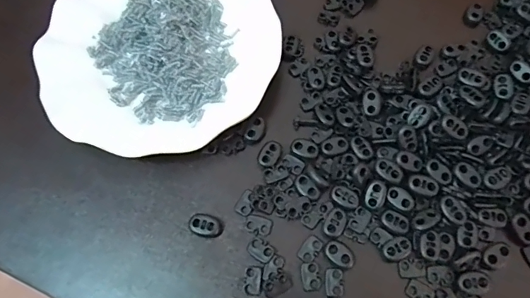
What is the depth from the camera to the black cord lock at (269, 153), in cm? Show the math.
Edge pixels: (269, 141), (269, 168)
Actual size parallel to the image plane ≈ 2.0 cm
Size in pixels = 168 − 141 = 27 px
Focal length ≈ 420 px
Depth = focal length × actual size ÷ size in pixels = 420 × 2.0 ÷ 27 = 31.1 cm
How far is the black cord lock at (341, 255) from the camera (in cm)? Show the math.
Edge pixels: (327, 243), (351, 267)
Actual size parallel to the image plane ≈ 2.3 cm
Size in pixels = √((351 − 327)² + (267 − 243)²) = 34 px
Depth = focal length × actual size ÷ size in pixels = 420 × 2.3 ÷ 34 = 28.4 cm
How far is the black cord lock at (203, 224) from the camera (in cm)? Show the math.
Edge pixels: (188, 226), (222, 226)
Actual size parallel to the image plane ≈ 2.4 cm
Size in pixels = 222 − 188 = 34 px
Depth = focal length × actual size ÷ size in pixels = 420 × 2.4 ÷ 34 = 29.6 cm
